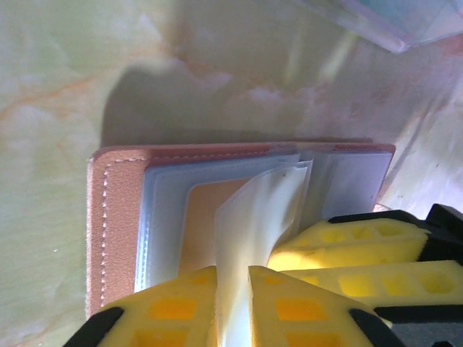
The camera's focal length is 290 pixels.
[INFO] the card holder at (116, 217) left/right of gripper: Left
